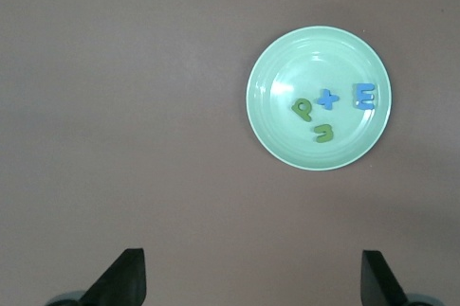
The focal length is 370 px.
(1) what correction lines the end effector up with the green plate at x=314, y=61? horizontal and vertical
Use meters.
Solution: Right 0.064m, up 0.131m.
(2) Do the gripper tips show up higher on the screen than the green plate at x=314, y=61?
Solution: No.
